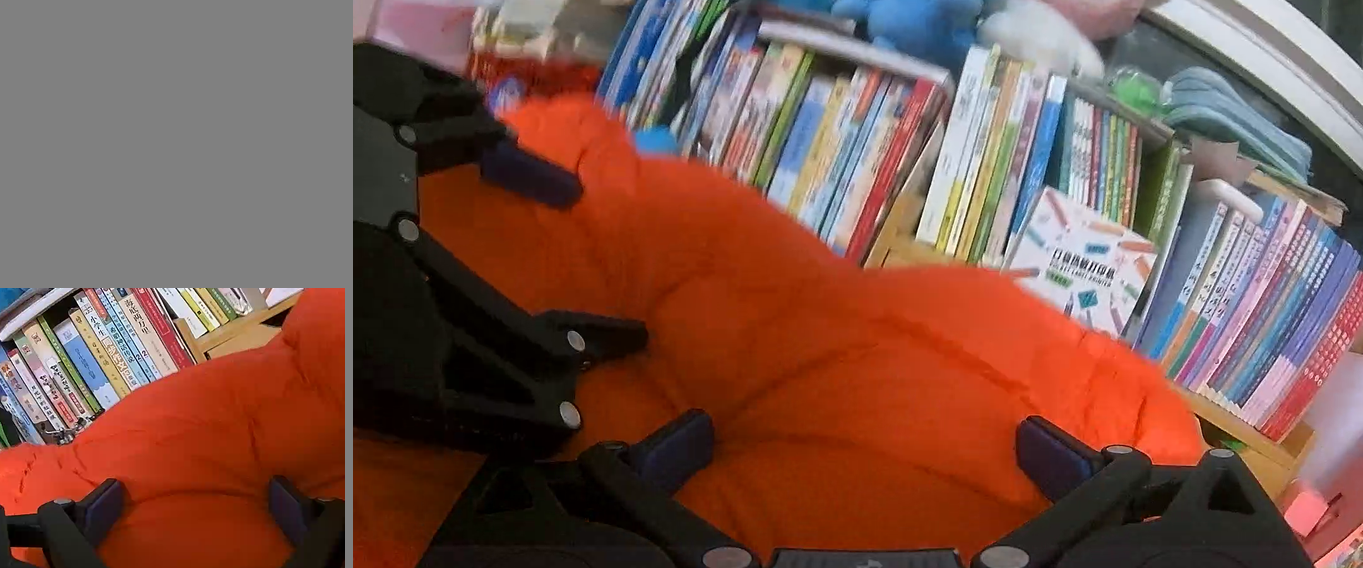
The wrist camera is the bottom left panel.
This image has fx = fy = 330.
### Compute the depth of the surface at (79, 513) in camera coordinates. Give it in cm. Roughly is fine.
11 cm.

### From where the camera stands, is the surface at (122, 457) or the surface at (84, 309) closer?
The surface at (122, 457).

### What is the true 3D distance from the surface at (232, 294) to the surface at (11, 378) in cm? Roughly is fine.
32 cm.

